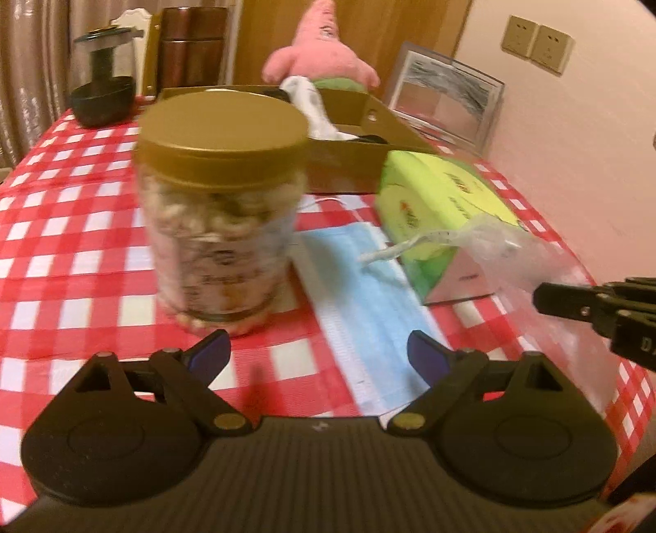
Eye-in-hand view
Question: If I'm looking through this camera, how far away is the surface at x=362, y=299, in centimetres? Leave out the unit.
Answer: 23.8

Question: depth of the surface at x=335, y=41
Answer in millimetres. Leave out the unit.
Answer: 433

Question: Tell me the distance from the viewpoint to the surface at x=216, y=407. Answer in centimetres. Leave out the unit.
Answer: 6.5

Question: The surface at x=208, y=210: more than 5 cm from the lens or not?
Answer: yep

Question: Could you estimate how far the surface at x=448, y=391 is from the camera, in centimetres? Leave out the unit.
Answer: 7.0

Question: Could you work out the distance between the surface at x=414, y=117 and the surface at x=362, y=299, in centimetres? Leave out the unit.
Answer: 44.4

